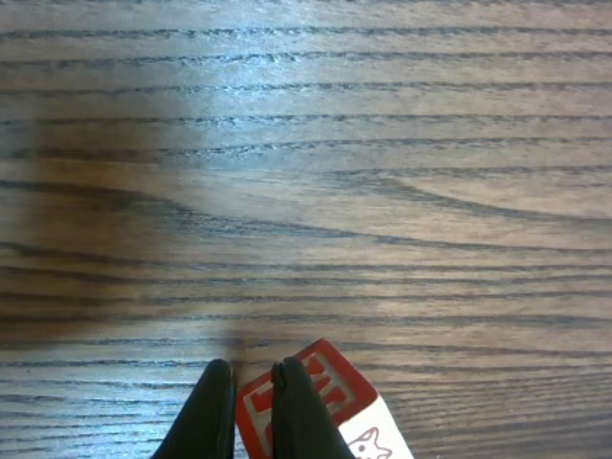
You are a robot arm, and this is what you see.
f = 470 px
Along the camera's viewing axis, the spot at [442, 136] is 5.0 in out.
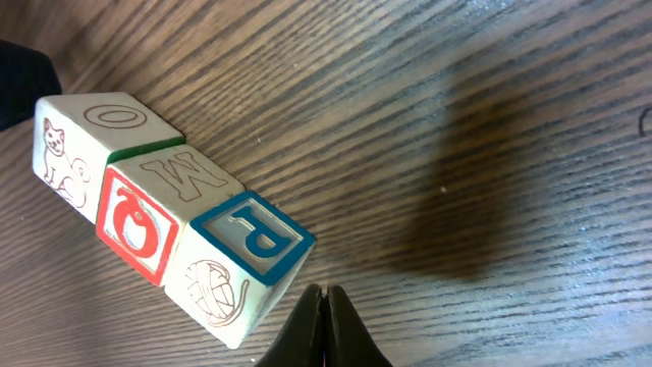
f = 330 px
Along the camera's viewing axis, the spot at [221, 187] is 4.3 in out.
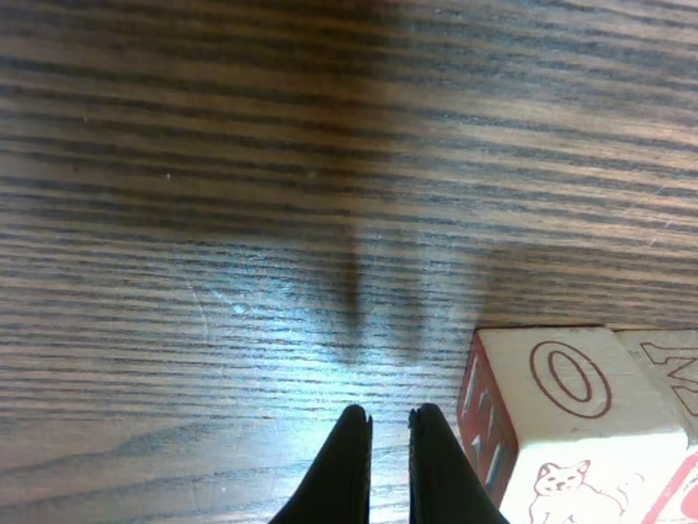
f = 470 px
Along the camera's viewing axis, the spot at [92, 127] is 3.0 in out.
